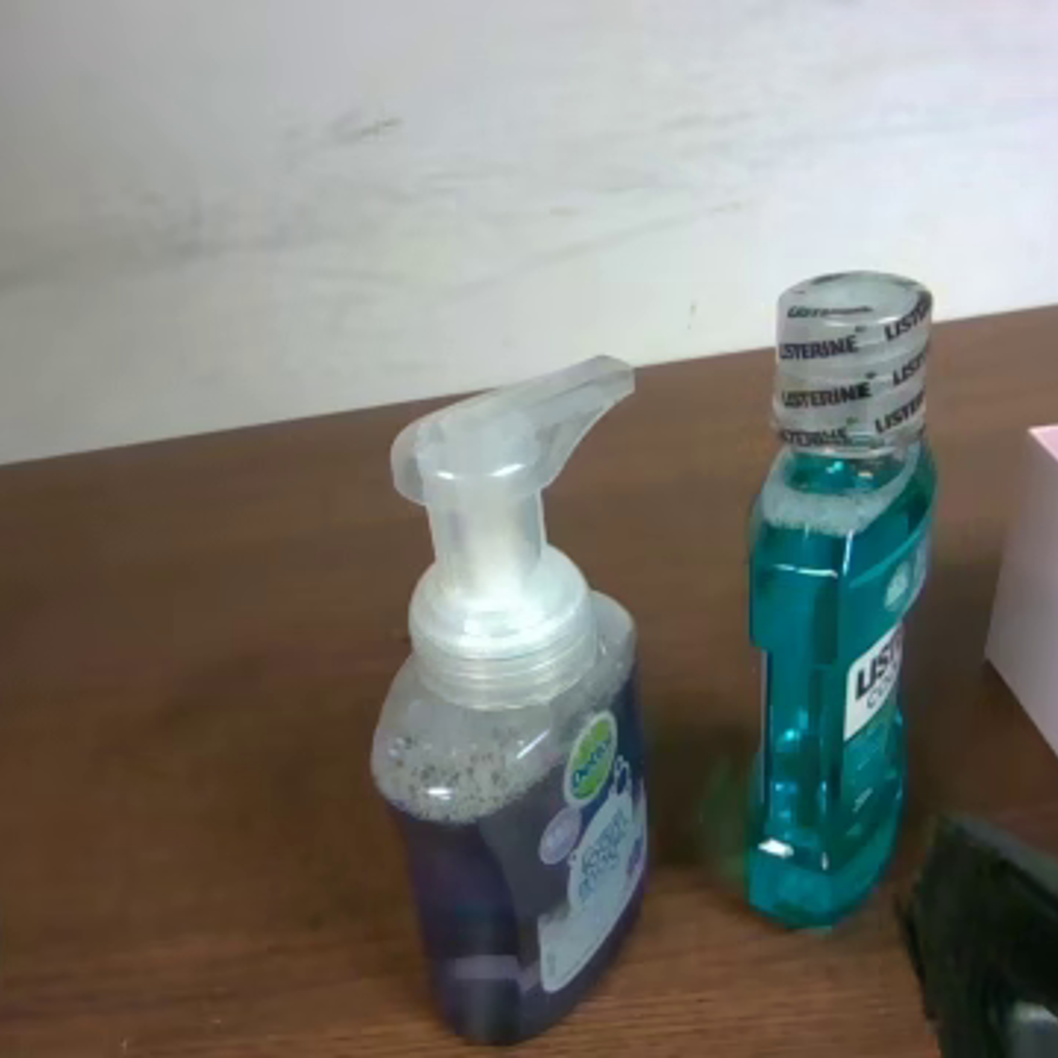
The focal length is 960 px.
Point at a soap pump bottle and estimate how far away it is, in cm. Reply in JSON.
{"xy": [504, 747], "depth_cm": 20.1}
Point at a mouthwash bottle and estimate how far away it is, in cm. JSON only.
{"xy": [844, 504], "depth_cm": 20.5}
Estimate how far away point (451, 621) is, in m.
0.20
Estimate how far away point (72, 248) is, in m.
0.57
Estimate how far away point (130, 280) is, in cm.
58.6
